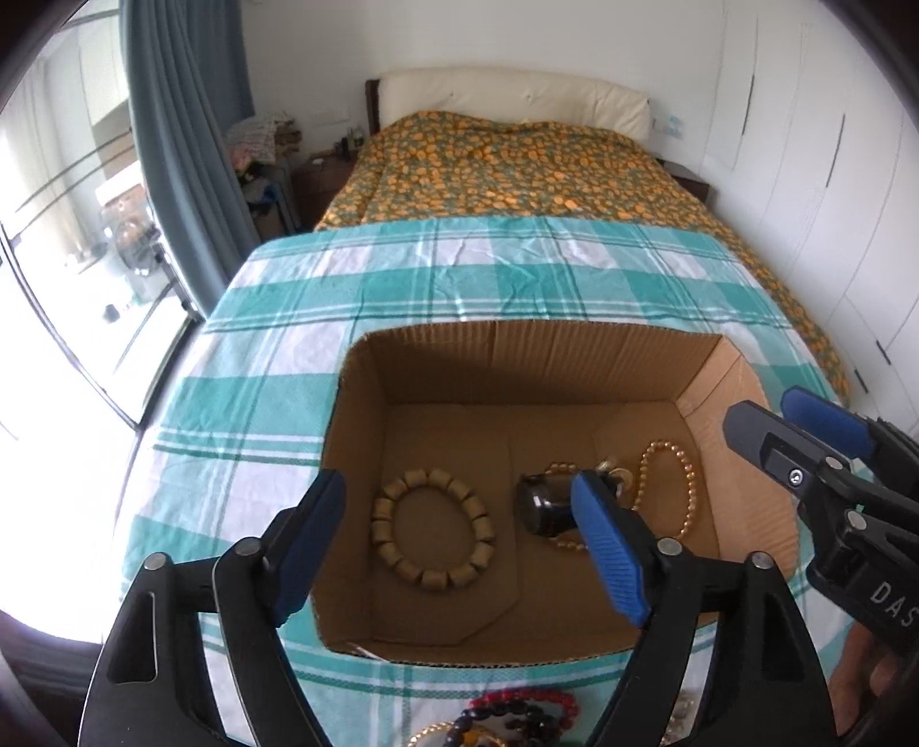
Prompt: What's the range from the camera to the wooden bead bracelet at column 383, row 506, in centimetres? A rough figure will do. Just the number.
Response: 23

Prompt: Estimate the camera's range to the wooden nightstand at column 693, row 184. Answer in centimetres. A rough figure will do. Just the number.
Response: 171

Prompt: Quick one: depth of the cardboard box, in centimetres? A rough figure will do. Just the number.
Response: 30

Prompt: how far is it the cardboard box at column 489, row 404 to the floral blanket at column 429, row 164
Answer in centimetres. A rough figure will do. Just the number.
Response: 159

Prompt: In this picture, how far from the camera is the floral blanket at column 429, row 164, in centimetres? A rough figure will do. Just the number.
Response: 147

